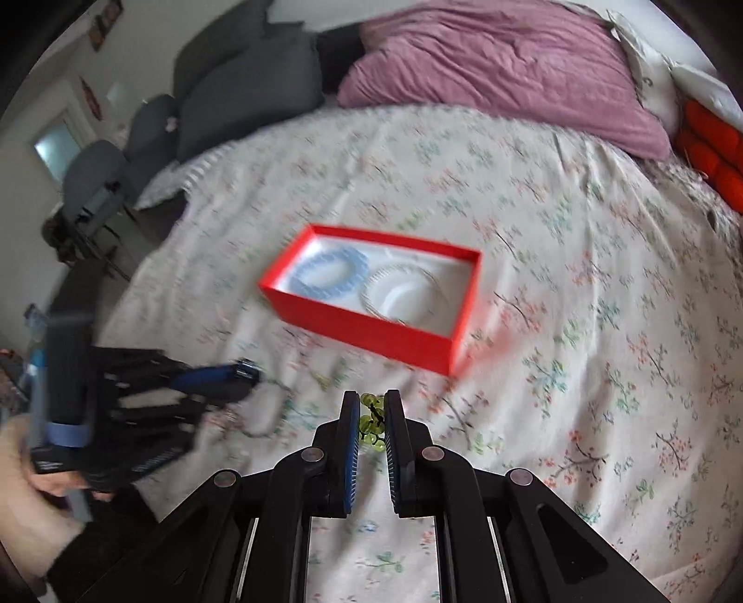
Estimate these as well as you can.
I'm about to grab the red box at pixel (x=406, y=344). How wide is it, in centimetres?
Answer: around 10.8 cm
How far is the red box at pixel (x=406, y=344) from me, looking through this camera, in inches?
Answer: around 8.3 in
